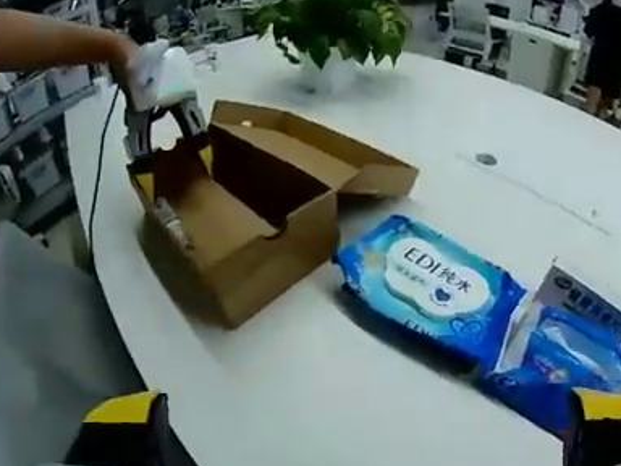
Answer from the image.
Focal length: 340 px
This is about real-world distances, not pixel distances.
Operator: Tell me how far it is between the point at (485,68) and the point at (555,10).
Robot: around 248.5 centimetres
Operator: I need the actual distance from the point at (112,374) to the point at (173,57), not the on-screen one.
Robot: around 35.1 centimetres
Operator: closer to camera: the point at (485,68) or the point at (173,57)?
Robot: the point at (173,57)
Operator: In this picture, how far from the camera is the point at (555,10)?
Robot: around 325.2 centimetres
